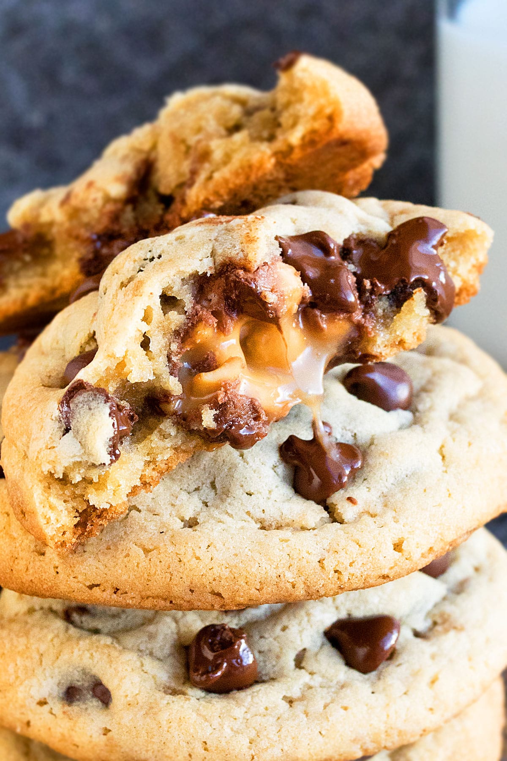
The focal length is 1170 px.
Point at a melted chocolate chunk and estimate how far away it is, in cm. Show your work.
Location: (406, 264)
Opposite edges: (347, 238), (453, 286)
Span in the image = sqrt((453 - 347)^2 + (286 - 238)^2) = 116 px
Actual span ≈ 1.6 cm
Distance from the camera = focal length * actual span / span in the image = 1170 * 1.6 / 116 = 16.1 cm
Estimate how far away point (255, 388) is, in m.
0.154
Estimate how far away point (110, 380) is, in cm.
14.9
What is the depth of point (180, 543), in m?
0.155
